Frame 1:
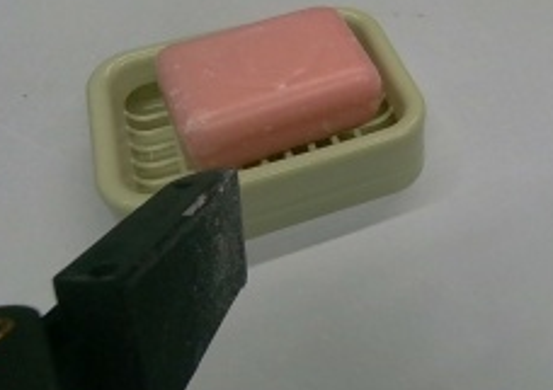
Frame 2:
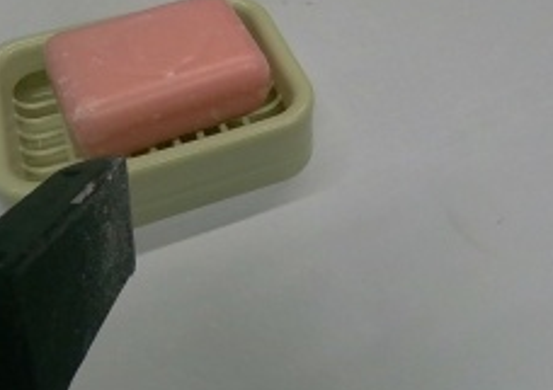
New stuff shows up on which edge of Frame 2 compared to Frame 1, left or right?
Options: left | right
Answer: right
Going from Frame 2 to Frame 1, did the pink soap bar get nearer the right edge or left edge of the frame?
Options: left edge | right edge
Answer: right edge
